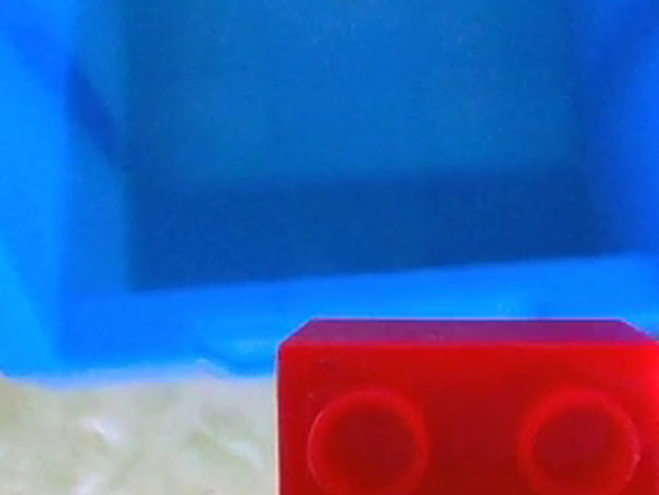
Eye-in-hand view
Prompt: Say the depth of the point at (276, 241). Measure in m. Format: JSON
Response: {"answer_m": 0.251}

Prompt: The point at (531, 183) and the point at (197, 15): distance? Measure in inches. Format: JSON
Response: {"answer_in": 4.1}

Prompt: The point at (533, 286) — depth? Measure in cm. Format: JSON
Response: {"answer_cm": 19.0}

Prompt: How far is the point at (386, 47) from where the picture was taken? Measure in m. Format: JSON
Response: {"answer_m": 0.264}

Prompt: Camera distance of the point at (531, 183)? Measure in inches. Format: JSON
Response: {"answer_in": 9.9}

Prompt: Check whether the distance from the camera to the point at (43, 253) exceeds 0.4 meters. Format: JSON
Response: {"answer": false}

